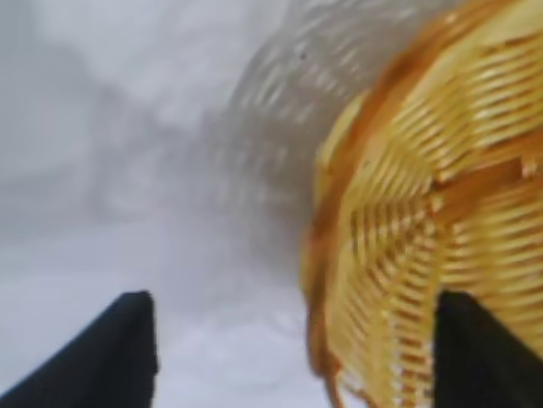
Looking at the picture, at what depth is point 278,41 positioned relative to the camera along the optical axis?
156mm

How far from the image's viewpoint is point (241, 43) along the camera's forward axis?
0.158 metres

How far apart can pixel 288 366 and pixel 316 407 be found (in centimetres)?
1.9

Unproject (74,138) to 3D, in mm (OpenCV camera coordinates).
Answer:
(-44, -15, 160)

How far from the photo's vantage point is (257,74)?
0.526 ft

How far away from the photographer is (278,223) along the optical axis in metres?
0.177

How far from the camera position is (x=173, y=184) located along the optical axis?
0.169 m

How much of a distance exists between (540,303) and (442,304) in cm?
6.1

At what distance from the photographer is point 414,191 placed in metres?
0.150

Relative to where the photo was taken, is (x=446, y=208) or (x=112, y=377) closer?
(x=112, y=377)

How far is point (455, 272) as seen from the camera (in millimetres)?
157

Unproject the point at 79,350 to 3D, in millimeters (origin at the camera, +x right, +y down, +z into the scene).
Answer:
(-27, 20, 99)

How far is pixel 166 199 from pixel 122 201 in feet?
0.034

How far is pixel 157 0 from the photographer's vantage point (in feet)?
0.498

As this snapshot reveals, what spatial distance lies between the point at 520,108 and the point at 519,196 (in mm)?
20

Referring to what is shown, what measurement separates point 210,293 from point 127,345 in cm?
8.0

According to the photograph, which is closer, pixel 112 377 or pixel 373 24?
pixel 112 377

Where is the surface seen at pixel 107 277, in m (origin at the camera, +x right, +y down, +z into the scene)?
(-0.040, 0.018, 0.174)

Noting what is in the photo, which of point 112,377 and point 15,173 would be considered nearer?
point 112,377

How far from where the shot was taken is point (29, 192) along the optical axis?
0.530 ft

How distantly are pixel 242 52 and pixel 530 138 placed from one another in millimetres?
67
